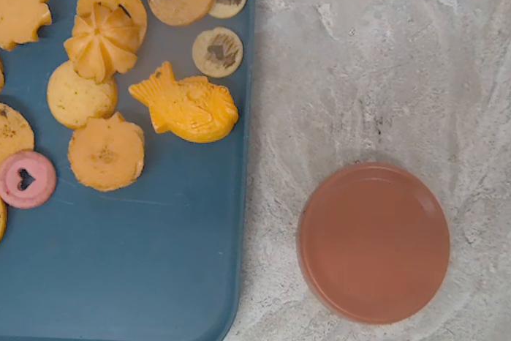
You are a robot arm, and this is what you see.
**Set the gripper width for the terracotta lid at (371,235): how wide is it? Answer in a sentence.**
It's about 83 millimeters across.

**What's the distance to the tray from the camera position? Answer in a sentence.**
The tray sits about 282 millimeters away.

